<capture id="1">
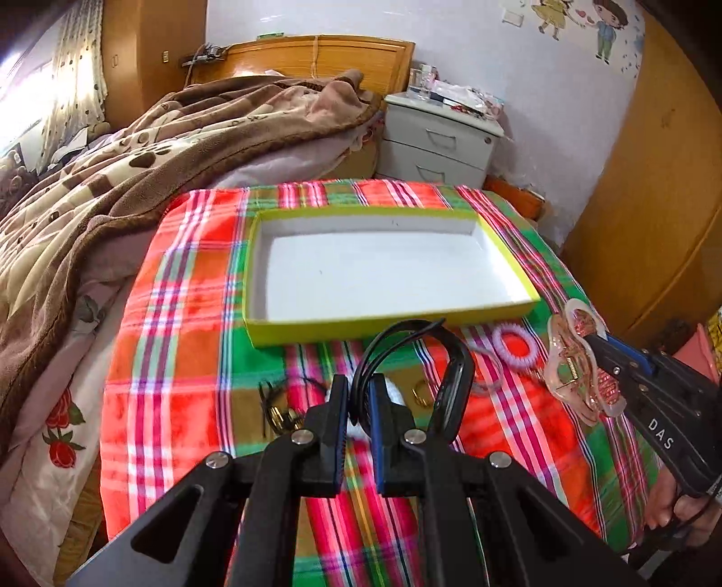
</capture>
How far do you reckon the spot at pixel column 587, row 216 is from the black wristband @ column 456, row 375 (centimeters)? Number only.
146.6
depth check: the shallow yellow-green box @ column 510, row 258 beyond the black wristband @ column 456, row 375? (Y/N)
Y
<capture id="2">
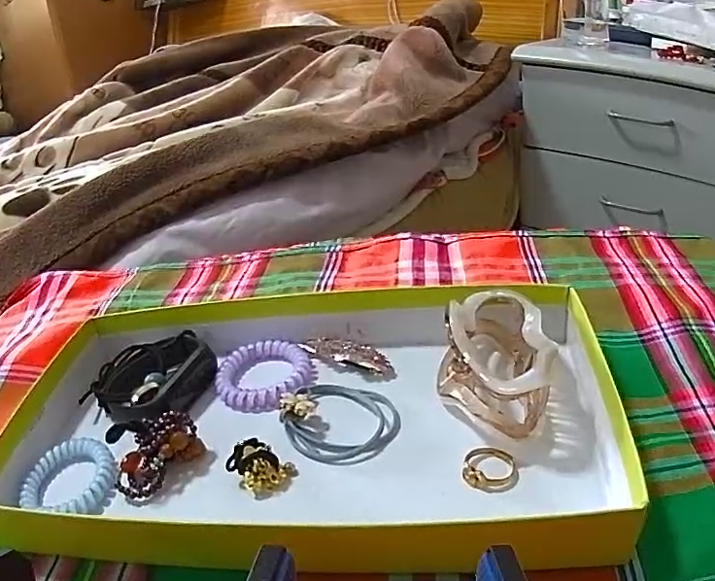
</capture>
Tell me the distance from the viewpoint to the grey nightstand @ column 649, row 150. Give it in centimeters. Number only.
79.2
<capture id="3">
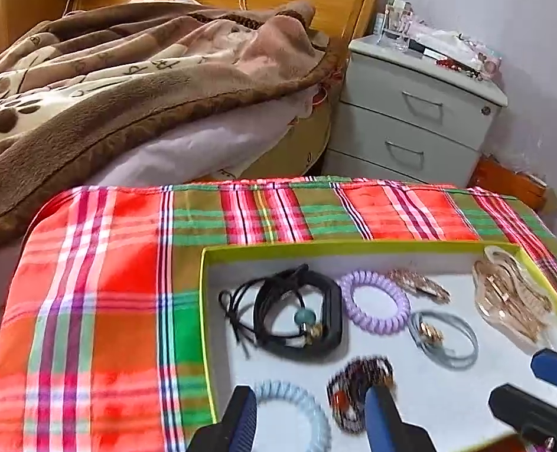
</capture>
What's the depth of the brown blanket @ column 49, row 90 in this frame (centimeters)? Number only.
63.2
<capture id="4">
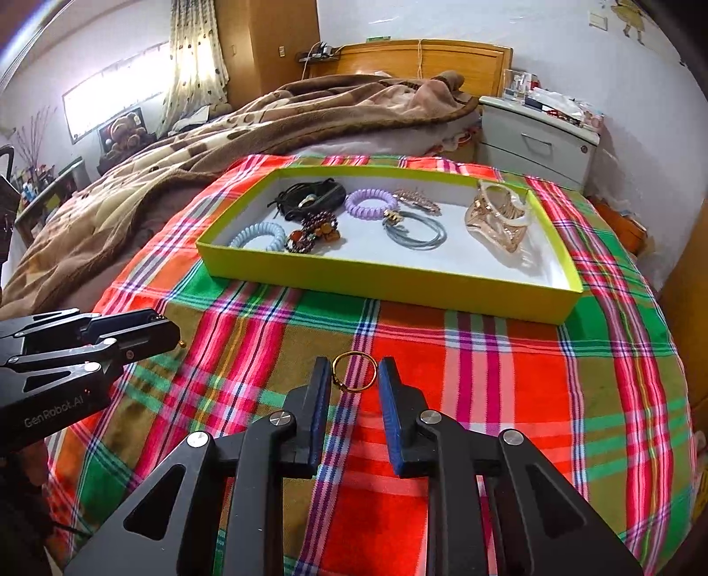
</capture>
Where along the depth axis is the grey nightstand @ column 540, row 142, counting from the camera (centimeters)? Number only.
56.4
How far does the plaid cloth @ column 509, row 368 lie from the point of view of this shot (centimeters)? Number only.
13.4
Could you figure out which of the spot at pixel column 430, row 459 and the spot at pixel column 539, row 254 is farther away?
spot at pixel column 539, row 254
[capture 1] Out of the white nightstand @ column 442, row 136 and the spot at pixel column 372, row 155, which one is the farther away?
spot at pixel column 372, row 155
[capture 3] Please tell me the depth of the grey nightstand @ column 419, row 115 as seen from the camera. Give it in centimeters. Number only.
82.3
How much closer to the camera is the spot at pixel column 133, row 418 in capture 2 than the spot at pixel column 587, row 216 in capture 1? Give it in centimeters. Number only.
68.2
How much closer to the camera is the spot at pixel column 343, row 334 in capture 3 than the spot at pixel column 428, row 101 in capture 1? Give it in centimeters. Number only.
51.1
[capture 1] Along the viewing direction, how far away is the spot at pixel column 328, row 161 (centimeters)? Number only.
64.5
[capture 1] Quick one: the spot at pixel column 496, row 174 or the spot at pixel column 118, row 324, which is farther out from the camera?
spot at pixel column 496, row 174
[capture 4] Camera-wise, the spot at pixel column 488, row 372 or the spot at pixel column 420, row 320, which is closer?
spot at pixel column 488, row 372
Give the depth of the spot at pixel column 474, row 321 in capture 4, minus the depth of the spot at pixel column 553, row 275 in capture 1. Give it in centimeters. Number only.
-16.3
